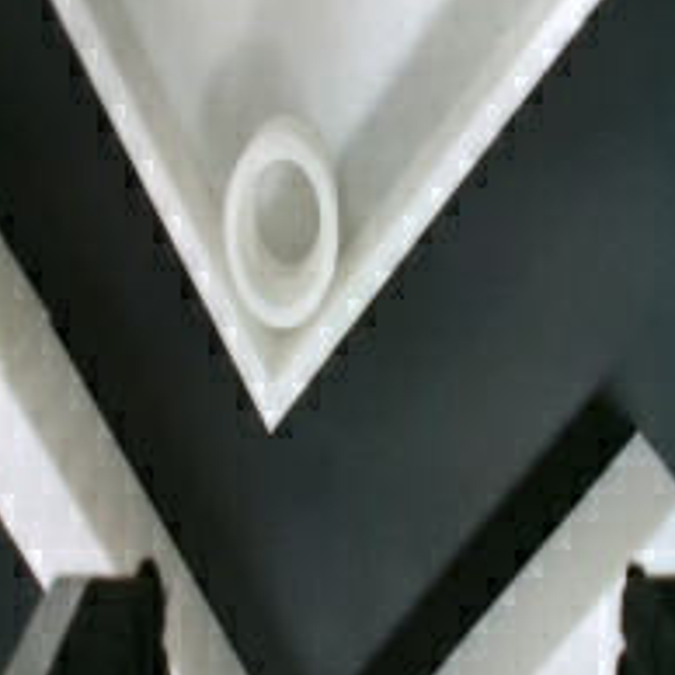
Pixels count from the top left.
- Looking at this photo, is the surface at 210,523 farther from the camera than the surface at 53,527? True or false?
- true
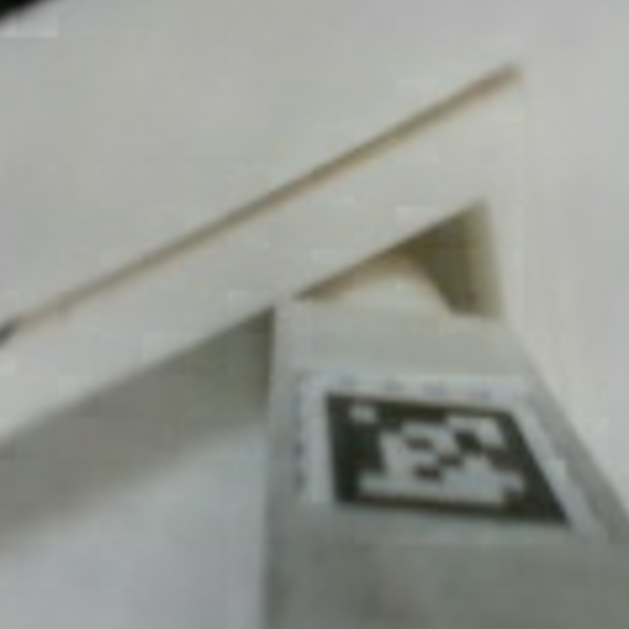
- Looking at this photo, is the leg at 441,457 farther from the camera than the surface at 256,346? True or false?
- false
